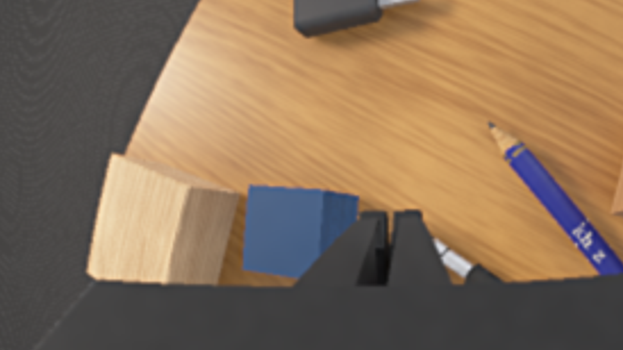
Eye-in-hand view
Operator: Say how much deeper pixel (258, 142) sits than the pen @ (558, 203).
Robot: 7.7 cm
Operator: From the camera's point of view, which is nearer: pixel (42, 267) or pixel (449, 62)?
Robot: pixel (449, 62)
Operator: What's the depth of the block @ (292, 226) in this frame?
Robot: 19.3 cm
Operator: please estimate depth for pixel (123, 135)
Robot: 153.8 cm
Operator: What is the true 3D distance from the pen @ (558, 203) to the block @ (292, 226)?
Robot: 10.2 cm
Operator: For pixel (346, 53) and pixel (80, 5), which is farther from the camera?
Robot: pixel (80, 5)
